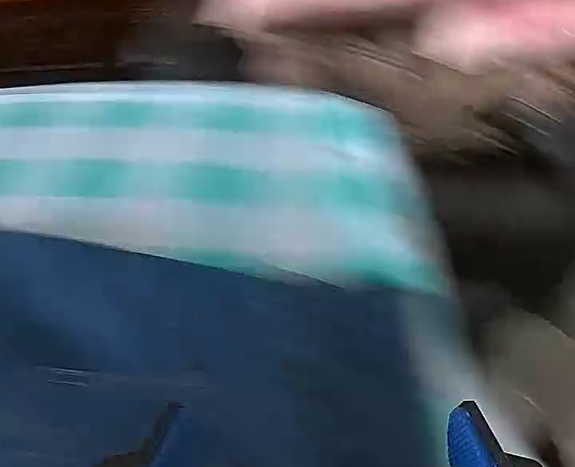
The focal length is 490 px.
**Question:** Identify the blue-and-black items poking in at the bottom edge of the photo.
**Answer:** The gripper's fingertips

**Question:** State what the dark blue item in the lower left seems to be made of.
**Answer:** Fabric

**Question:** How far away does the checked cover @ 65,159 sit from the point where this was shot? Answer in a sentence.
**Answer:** I'd say 40.6 cm.

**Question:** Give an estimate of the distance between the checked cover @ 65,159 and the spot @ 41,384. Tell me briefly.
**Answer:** 23.7 cm or so.

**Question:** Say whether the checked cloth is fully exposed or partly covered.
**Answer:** It is partly covered by dark blue material.

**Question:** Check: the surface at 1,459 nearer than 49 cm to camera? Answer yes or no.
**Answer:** Yes

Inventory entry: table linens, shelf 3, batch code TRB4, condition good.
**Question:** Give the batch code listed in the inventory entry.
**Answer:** TRB4

